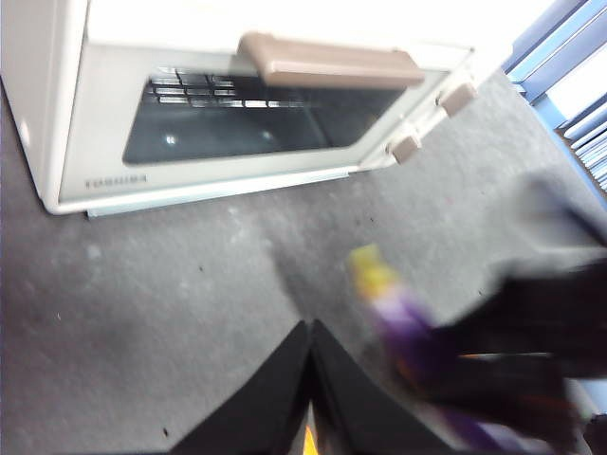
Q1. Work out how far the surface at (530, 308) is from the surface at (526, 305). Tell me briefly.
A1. My estimate is 0.3 centimetres.

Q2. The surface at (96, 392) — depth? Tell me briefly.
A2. Maybe 27.8 centimetres.

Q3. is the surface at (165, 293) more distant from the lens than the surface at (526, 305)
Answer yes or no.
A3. yes

